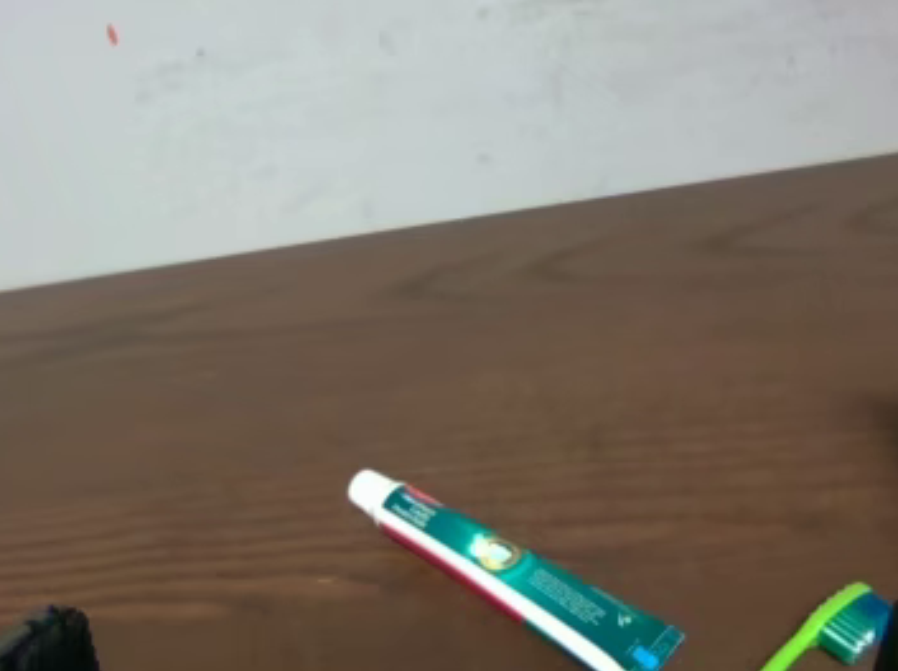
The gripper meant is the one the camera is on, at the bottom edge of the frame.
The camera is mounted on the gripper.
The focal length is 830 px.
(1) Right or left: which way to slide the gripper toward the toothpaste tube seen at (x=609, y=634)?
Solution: Should be right.
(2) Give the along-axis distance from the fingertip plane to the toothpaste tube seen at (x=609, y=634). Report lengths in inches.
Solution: Looks like 5.4 in.
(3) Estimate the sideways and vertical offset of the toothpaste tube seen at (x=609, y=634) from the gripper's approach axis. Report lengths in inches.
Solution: Go 1.9 in right and 5.3 in down.
